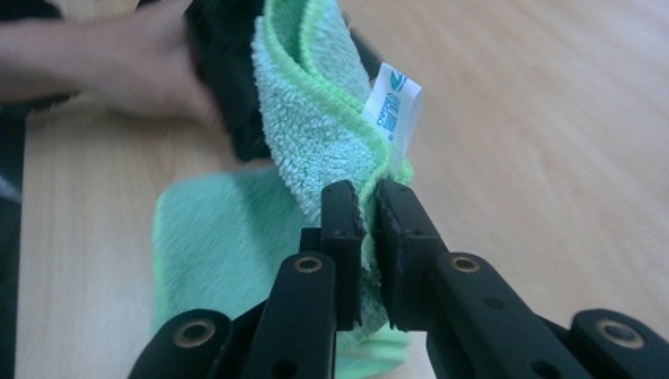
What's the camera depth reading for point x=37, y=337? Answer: 7.4 inches.
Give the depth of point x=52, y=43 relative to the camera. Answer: 8.4 inches.
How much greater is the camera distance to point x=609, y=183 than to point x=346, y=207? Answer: 5.1 inches.
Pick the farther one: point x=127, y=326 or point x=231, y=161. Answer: Point x=231, y=161.
